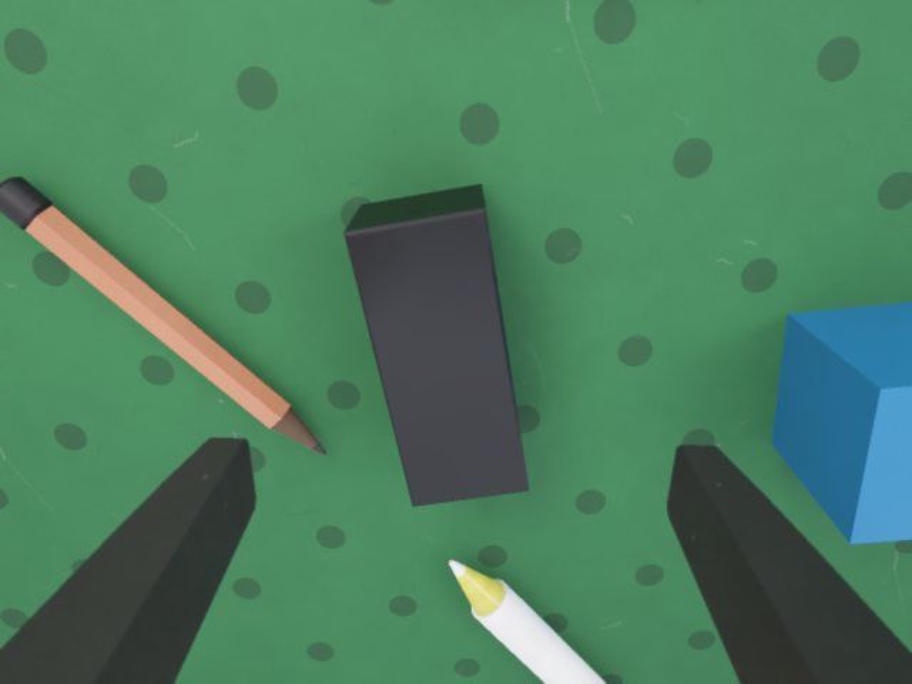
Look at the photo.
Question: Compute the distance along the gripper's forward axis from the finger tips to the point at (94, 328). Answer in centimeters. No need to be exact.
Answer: Approximately 6 cm

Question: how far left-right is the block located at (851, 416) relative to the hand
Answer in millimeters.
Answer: 79 mm right

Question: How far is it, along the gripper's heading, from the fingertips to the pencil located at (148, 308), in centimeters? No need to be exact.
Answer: Approximately 5 cm

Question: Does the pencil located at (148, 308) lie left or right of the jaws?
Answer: Left

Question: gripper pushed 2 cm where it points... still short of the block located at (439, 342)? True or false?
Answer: True

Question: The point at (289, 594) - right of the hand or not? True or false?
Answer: False

